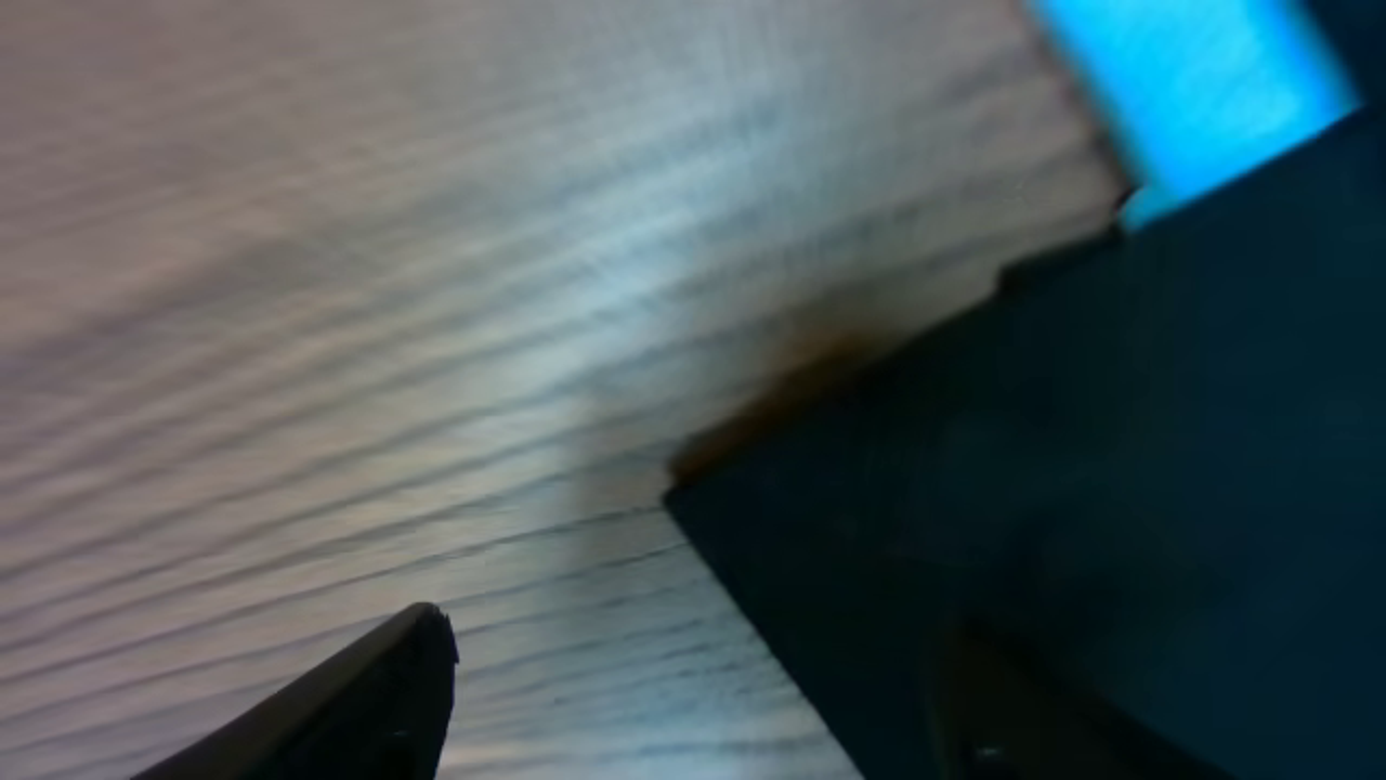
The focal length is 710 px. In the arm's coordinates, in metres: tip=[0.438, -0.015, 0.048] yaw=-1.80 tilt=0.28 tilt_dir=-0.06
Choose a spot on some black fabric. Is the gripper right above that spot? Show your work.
Black fabric: pixel (1090, 479)
Spot straight below the gripper: (699, 521)
Gap right in the picture ≈ 0.075 m
Gap up in the picture ≈ 0.011 m
Picture right, in the arm's axes = (cos(yaw), sin(yaw)) = (cos(-1.80), sin(-1.80)) = (-0.227, -0.974)
Picture up, in the arm's axes = (-sin(yaw), cos(yaw)) = (0.974, -0.227)
Move = gap right × picture right + gap up × picture up = 0.075 × (-0.227, -0.974) + 0.011 × (0.974, -0.227) = (-0.006, -0.076) m
Target = tip + move = (0.438, -0.015) + (-0.006, -0.076) = (0.432, -0.091) m
Length of the move = √((-0.006)² + (-0.076)²) = 0.076 m
Lined up (within 0.02 m)? 0.076 ≥ 0.02, so no
